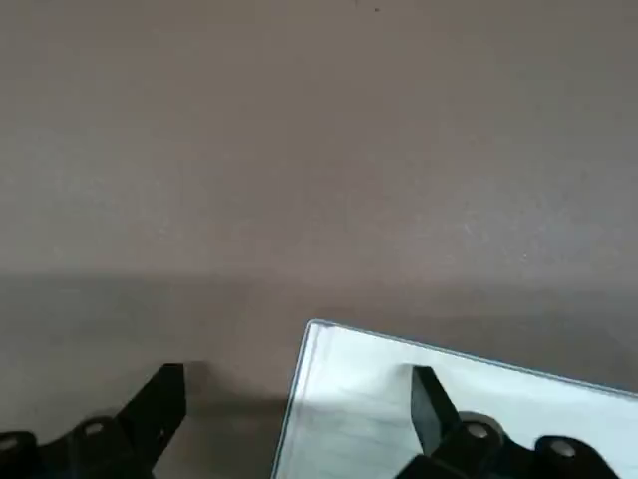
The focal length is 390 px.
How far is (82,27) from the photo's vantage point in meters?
0.160

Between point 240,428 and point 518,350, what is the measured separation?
0.114m

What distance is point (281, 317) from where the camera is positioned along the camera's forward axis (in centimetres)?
15.3

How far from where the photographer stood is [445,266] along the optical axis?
0.154 m

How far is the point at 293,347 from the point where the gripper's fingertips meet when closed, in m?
0.011

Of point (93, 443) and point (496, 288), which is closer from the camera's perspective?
point (93, 443)

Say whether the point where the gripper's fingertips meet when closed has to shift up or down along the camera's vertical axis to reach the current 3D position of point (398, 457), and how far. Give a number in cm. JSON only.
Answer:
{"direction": "down", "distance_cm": 2.8}

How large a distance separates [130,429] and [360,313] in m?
0.086

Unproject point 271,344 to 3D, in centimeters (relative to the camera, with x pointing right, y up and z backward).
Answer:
(-1.9, -3.9, -15.2)

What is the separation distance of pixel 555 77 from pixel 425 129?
6.0 centimetres

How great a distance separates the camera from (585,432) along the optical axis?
0.451 feet

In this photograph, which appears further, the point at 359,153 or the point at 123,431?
the point at 359,153

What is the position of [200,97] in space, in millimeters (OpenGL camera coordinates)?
(-49, 61, -158)

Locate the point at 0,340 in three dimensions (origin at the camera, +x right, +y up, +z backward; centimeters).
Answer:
(-12.7, -3.8, -15.2)

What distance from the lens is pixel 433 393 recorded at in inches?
4.62

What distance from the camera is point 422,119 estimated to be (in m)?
0.158

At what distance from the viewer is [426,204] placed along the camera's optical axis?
15.6 centimetres

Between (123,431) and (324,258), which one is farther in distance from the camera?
(324,258)

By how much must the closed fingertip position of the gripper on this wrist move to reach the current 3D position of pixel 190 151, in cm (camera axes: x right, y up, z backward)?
(-4.4, 8.9, -0.1)

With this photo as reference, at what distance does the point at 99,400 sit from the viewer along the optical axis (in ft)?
0.494

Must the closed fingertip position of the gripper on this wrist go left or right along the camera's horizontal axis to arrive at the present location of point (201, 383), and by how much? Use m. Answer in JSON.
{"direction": "left", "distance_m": 0.038}

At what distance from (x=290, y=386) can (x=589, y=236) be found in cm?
13.5

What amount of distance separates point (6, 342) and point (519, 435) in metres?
0.199

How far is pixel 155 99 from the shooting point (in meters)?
0.158

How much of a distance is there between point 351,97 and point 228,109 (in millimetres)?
50
